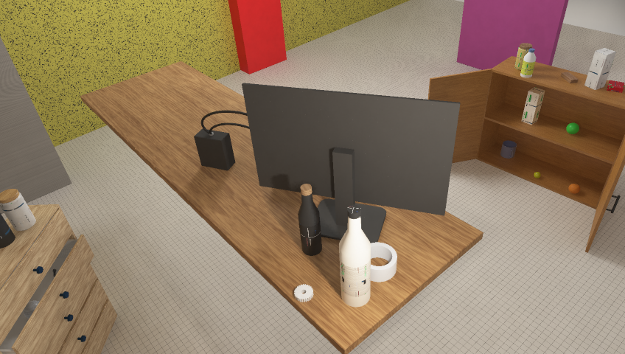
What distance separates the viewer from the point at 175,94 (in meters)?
2.245

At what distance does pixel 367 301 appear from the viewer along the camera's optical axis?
1.186m

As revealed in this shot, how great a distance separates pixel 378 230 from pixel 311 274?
0.832 feet

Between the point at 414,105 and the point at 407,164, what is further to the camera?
the point at 407,164

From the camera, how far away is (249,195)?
1575 millimetres

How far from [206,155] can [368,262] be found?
840 millimetres

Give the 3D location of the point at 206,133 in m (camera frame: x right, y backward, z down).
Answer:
(-0.384, -1.665, -0.157)

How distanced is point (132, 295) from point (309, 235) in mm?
1507

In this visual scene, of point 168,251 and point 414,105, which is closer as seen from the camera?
point 414,105

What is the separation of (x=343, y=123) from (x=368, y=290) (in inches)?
17.27

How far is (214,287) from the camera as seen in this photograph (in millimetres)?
2384

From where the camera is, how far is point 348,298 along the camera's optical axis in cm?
116.7

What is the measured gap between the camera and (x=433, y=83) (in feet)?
8.863

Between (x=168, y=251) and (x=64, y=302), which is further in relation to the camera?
(x=168, y=251)

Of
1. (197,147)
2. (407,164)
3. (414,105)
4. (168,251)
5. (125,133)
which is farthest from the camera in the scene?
(168,251)

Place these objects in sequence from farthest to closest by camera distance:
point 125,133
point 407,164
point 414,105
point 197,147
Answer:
point 125,133 → point 197,147 → point 407,164 → point 414,105

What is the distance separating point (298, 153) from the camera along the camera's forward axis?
1.330 m

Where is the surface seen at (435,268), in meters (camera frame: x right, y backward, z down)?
(0.338, -1.262, 0.253)

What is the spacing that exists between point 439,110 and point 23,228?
1566 millimetres

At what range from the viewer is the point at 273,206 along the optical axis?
4.987 feet

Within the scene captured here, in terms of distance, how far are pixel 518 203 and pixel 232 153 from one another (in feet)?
6.084

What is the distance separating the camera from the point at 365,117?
1.185 m

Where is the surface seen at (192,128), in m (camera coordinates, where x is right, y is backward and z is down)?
(-0.514, -1.969, -0.207)
